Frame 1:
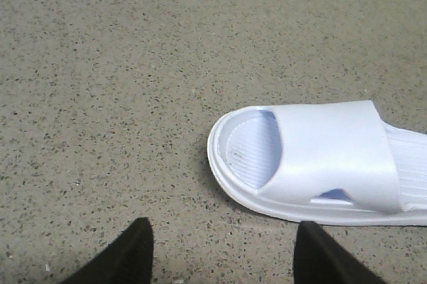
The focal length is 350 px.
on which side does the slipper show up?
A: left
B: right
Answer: B
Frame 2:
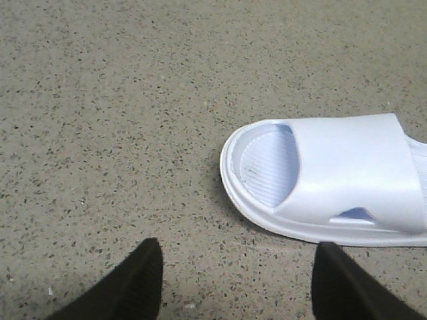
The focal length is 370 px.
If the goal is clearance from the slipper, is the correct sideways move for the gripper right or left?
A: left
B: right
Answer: A
